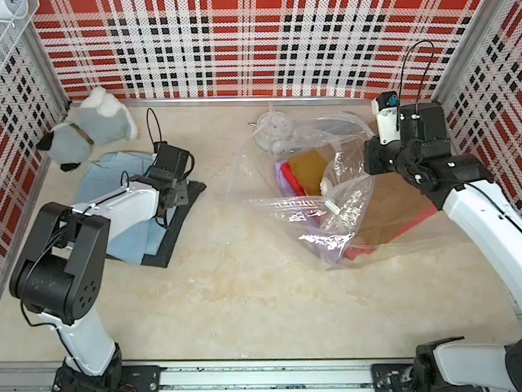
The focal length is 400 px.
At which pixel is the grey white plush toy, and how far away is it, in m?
(102, 116), 1.078 m
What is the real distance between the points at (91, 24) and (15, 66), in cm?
22.5
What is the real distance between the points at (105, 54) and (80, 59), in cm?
7.4
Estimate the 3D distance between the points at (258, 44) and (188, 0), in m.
0.23
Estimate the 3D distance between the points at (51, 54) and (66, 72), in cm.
7.3
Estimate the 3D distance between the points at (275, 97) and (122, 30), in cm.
52.1
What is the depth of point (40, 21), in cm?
105.8
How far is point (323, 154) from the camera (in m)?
0.94
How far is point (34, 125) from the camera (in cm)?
113.0
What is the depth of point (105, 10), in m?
1.04
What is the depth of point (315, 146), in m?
0.89
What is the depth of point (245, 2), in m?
1.03
